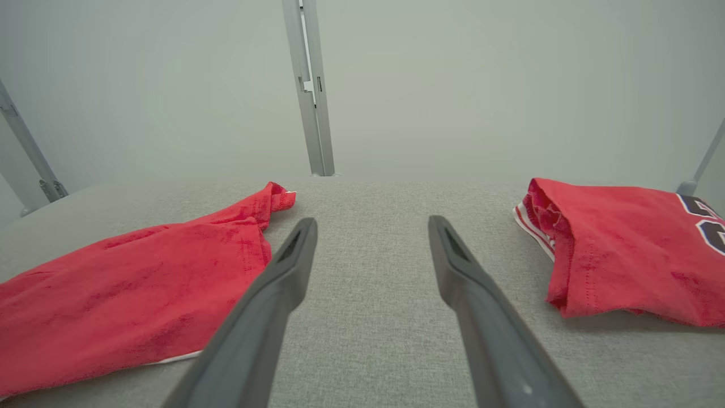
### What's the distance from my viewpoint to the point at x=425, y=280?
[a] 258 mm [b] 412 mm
a

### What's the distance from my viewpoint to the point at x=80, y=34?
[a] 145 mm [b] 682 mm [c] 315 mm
b

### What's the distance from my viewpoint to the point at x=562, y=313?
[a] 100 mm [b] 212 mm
b

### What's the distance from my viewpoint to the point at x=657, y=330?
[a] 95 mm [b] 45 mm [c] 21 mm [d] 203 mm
d

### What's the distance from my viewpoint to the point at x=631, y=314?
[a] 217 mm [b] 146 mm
a

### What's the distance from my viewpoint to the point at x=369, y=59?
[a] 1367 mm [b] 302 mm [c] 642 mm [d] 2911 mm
c

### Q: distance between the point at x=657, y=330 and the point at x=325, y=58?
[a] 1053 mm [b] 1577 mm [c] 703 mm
c

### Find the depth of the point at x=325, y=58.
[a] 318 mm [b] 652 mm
b

